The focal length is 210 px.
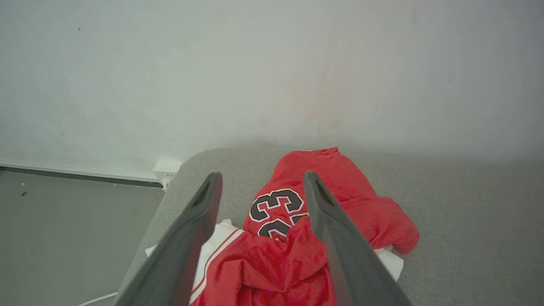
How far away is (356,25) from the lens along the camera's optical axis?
0.352m

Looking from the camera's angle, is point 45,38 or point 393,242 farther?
point 45,38

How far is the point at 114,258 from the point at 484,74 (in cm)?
110.1

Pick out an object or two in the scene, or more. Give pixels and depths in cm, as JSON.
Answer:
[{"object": "black numbers", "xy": [274, 200], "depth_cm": 31.5}]

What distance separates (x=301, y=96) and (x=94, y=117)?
60.4cm

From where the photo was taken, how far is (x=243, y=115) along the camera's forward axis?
0.533 metres

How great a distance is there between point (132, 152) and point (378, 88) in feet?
2.523

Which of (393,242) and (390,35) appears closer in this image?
(393,242)

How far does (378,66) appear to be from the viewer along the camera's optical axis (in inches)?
15.77

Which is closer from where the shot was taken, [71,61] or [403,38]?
[403,38]

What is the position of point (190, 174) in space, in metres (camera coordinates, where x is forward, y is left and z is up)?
(0.411, 0.163, -0.024)

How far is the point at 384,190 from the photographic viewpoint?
0.362m

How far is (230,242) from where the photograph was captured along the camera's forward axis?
273 mm

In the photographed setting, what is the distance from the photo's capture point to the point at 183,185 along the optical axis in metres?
0.391

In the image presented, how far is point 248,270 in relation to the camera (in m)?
0.244

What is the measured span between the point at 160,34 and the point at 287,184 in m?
0.385

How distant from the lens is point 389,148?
0.552 metres

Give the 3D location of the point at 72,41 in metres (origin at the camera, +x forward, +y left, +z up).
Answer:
(0.427, 0.437, 0.264)
